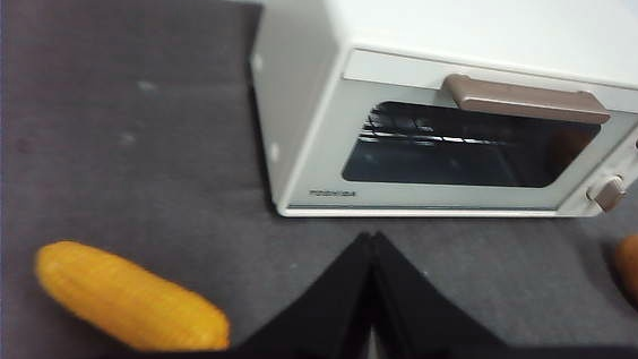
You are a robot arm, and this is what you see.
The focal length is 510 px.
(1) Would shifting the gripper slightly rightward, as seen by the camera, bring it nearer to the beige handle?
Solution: yes
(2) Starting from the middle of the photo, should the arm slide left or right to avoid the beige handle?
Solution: left
